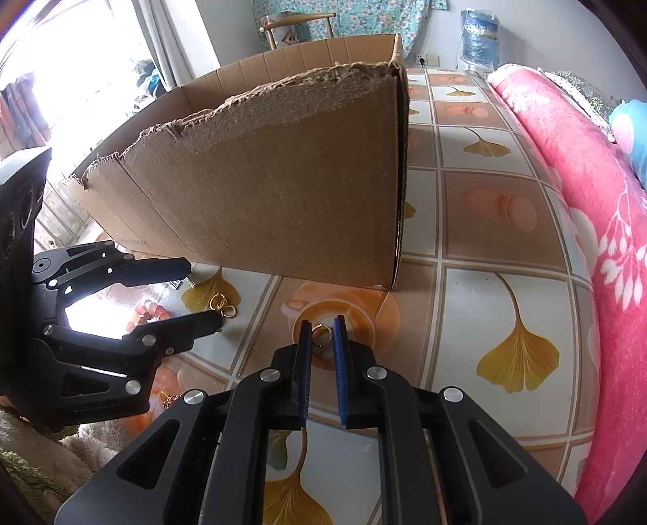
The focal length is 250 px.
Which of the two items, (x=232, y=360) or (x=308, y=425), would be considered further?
(x=232, y=360)

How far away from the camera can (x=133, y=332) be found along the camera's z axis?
9.5 cm

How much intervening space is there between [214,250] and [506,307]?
0.610 ft

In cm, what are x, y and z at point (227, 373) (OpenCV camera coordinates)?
(-5.5, 6.3, 13.0)

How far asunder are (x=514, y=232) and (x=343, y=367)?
0.489ft

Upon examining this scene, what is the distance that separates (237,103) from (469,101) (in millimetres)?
380

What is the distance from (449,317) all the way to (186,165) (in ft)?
0.495

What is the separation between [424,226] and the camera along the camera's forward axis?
0.523 feet

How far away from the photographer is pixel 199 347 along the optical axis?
14.3 centimetres

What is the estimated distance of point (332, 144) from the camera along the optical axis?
7.0 centimetres

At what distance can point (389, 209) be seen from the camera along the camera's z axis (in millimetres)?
88

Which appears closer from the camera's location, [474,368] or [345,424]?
[345,424]

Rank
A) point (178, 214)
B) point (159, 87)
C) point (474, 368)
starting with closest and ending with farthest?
1. point (474, 368)
2. point (178, 214)
3. point (159, 87)

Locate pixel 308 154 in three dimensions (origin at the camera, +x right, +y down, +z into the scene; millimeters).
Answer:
(-4, -37, 76)

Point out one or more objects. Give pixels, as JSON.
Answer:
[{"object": "pink floral blanket", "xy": [586, 181]}, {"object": "gold ring", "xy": [322, 336]}]

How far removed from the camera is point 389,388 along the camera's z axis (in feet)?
0.237

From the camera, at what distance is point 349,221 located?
9.9cm

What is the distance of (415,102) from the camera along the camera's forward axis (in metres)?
0.288
